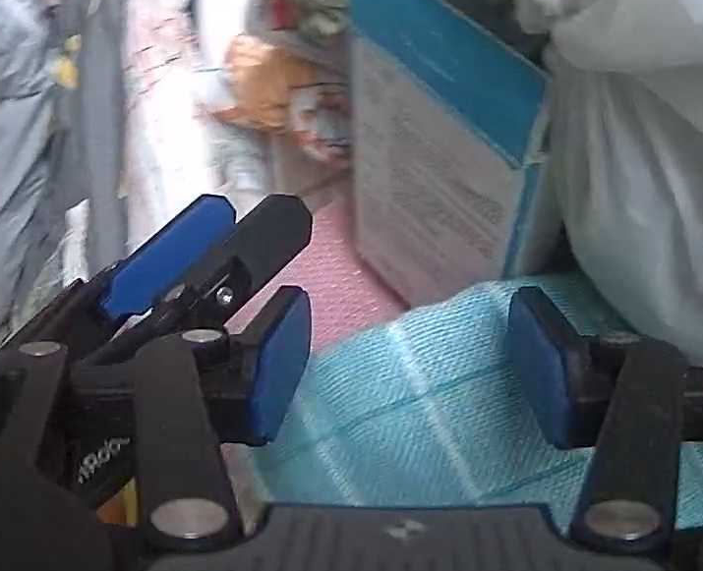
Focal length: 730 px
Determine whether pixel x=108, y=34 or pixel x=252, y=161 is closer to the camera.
pixel x=252, y=161
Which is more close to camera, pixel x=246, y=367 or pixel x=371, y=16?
pixel x=246, y=367
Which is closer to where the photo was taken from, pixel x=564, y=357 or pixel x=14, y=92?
pixel x=564, y=357
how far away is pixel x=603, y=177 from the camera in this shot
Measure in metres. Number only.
0.137
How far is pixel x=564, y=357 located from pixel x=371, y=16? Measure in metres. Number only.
0.113
